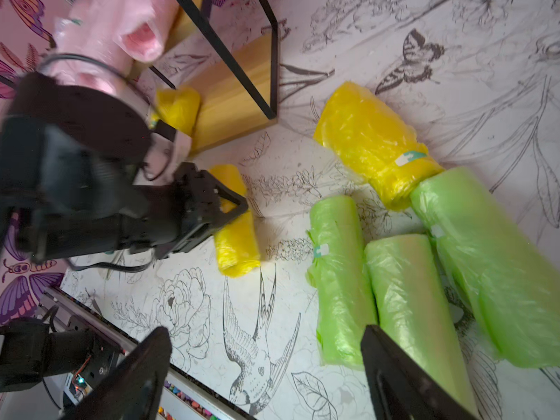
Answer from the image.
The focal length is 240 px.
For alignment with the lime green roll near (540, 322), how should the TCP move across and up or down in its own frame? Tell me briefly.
Move the gripper 17.3 centimetres right and 4.0 centimetres down.

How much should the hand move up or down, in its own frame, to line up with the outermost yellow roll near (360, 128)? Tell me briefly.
Shift 4.6 centimetres up to line up.

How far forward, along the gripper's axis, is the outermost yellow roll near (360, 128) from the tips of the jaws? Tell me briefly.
Around 18.6 centimetres to go.

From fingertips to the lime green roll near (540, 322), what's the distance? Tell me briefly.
About 18.2 centimetres.

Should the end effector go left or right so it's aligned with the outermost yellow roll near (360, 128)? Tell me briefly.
Right!

